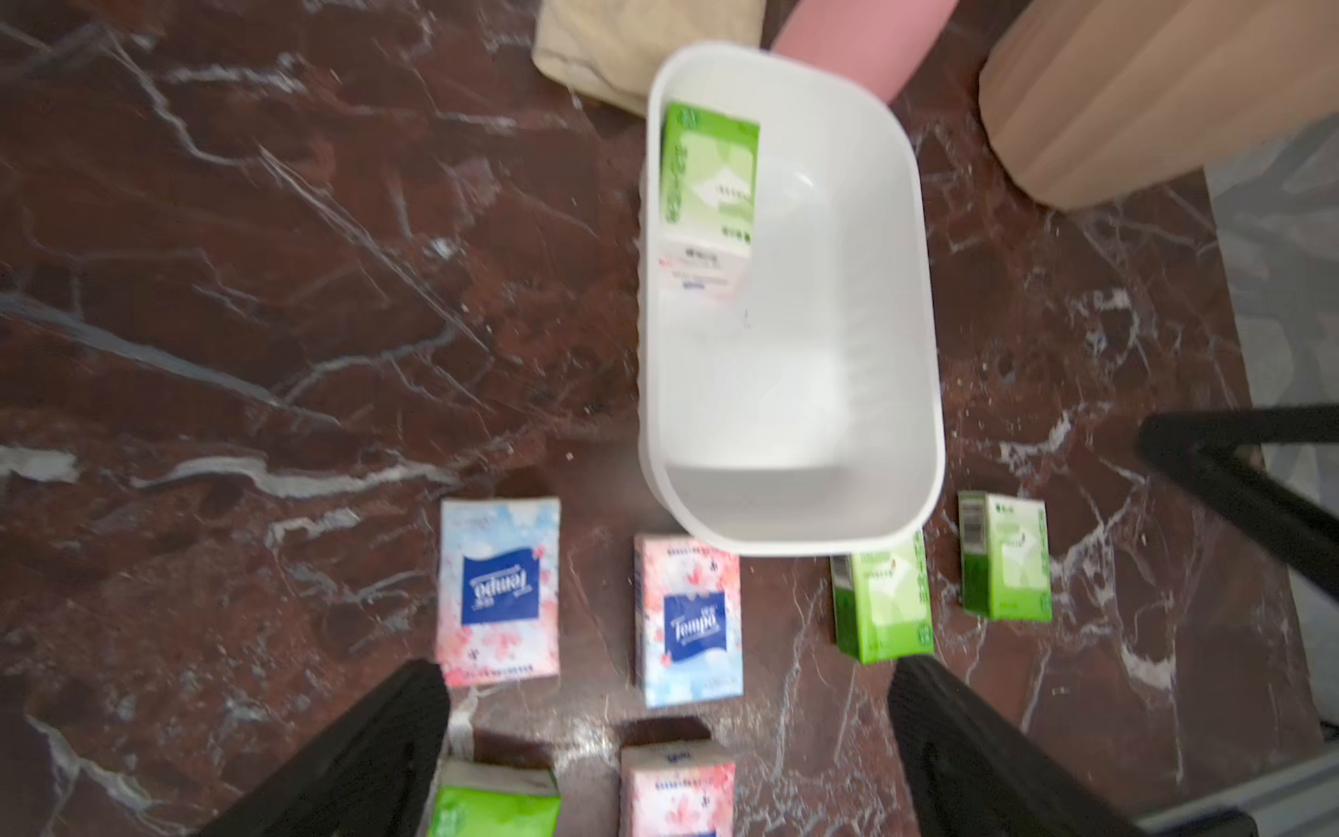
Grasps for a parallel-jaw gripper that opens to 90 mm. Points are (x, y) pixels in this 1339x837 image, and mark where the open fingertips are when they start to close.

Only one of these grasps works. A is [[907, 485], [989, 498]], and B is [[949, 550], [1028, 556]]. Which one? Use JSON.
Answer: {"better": "B", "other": "finger_hits_object"}

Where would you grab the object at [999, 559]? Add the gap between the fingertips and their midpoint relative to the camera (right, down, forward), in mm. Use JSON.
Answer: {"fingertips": [[988, 626], [989, 485]], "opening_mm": 89, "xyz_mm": [223, 88, 324]}

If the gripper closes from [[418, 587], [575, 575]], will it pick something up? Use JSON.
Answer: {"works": true}

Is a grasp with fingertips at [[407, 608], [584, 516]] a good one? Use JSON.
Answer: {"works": true}

